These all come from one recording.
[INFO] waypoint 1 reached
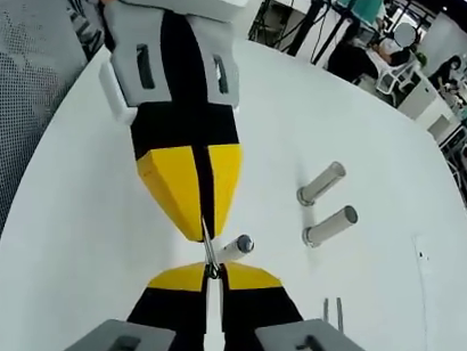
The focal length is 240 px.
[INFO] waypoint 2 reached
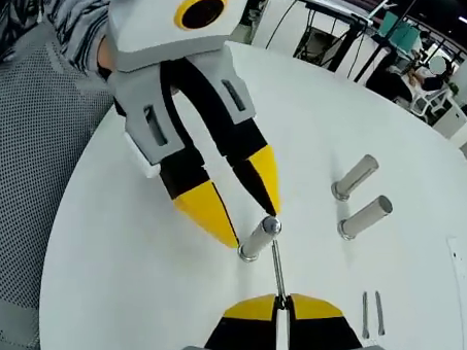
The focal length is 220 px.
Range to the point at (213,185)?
12.4 cm

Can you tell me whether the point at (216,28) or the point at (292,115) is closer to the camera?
the point at (216,28)

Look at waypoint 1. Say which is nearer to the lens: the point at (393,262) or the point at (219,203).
the point at (219,203)

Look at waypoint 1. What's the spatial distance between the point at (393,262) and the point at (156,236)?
33.4 cm

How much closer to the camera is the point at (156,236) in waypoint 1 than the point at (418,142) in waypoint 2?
21.3 cm

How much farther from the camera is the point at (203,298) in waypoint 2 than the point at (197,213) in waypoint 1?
4.2 cm

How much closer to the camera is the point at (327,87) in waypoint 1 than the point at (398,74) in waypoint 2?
113.8 cm

